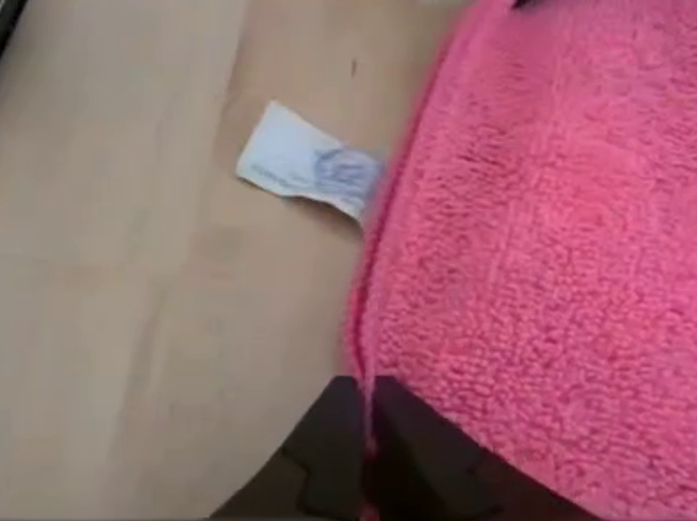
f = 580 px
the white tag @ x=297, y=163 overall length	0.031 m
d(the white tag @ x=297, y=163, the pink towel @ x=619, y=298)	0.075 m
